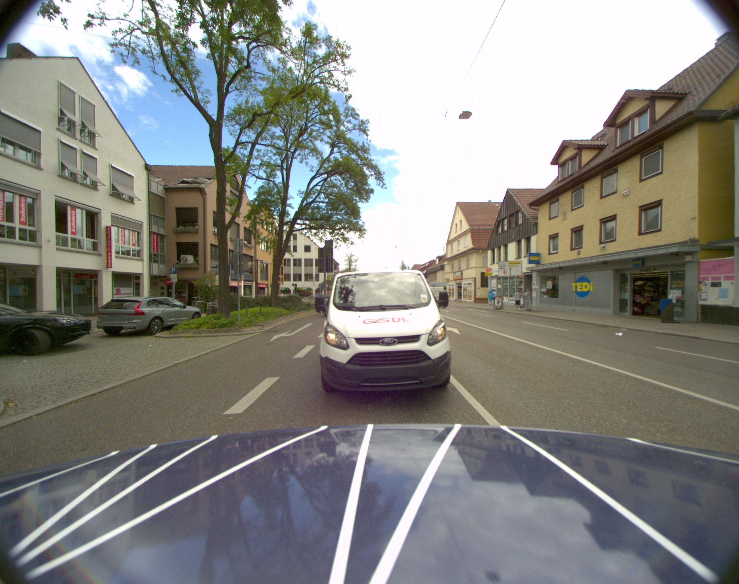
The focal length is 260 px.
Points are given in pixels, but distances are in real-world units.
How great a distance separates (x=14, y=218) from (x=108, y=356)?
1475 centimetres

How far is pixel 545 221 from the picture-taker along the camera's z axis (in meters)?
20.6

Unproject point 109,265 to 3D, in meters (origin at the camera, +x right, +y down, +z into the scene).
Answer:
(-17.57, -1.96, 17.44)

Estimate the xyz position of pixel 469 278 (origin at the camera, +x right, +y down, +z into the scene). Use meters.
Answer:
(13.66, -2.24, 35.89)

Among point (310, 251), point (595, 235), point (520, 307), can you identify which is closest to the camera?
point (595, 235)

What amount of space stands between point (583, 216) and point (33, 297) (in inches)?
1386

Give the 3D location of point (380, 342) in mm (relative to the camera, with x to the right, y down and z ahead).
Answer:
(119, 600, 3275)

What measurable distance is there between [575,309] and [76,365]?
78.3ft

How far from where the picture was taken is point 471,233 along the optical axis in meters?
35.6

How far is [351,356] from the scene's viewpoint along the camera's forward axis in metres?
3.22

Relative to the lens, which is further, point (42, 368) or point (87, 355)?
point (87, 355)

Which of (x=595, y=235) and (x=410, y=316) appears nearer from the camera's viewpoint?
(x=410, y=316)

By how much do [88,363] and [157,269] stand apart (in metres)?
20.3

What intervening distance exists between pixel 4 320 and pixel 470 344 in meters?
13.2

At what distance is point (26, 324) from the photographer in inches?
290

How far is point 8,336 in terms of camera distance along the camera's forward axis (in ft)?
23.4

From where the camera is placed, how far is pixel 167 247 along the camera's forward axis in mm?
24318

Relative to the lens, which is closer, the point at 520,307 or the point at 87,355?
the point at 87,355

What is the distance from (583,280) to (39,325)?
25.2 m

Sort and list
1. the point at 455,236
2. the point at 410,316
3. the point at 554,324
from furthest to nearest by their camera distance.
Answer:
1. the point at 455,236
2. the point at 554,324
3. the point at 410,316

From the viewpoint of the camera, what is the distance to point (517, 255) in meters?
24.4

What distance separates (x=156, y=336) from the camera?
1106cm

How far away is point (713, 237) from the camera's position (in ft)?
35.8
